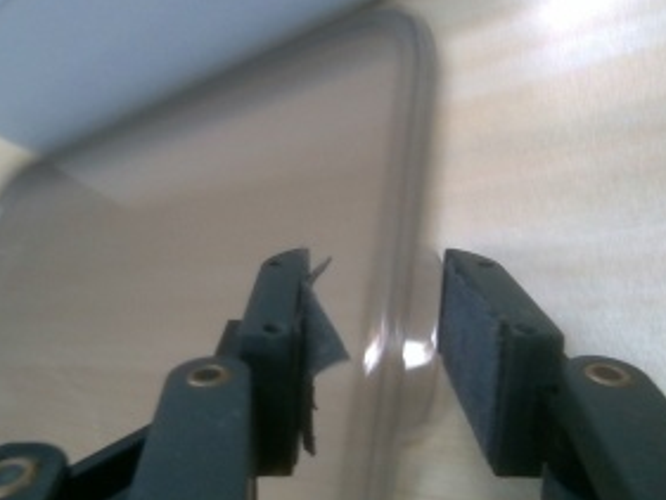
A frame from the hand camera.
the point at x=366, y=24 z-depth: 0.192 m
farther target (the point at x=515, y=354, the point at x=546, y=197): the point at x=546, y=197
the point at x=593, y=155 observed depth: 0.122 m
